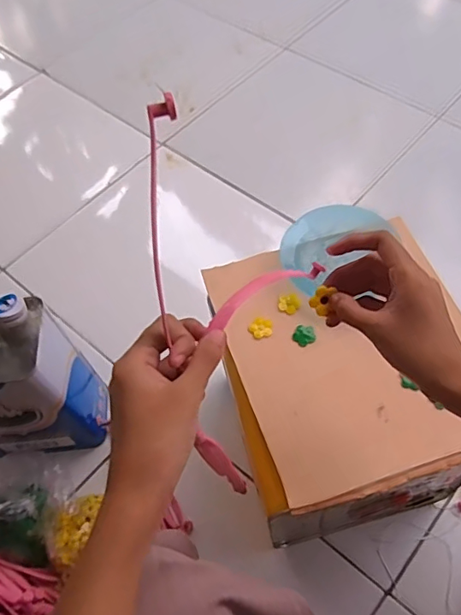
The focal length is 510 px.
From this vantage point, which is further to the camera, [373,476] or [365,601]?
[365,601]

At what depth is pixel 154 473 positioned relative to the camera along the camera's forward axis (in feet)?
0.88

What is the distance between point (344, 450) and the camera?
1.518ft

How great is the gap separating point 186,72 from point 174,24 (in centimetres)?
14.3

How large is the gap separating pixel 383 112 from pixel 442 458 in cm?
87.3

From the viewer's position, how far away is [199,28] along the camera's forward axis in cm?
118.4

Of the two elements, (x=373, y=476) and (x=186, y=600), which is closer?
(x=186, y=600)

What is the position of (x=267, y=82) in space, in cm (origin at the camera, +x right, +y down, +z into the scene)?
(8.4, -49.3, 116.8)

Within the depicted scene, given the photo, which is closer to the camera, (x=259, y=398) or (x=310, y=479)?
(x=310, y=479)

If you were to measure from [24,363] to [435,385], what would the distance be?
419mm

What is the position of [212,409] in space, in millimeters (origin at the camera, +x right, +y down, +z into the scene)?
(-26, 159, 784)

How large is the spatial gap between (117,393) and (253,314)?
0.896ft

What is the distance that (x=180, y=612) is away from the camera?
0.881ft

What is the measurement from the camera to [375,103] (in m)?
1.11

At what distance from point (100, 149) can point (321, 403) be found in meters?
0.81

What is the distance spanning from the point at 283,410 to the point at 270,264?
16.3 centimetres

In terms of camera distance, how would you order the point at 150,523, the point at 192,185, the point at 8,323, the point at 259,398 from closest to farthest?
1. the point at 150,523
2. the point at 259,398
3. the point at 8,323
4. the point at 192,185

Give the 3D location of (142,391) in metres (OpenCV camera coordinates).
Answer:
(-0.049, 0.048, 0.287)

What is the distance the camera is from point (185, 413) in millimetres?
286

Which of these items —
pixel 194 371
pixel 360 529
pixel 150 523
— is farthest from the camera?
pixel 360 529

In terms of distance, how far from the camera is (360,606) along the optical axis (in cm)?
58.7

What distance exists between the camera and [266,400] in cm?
49.6

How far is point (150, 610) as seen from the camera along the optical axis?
0.27m
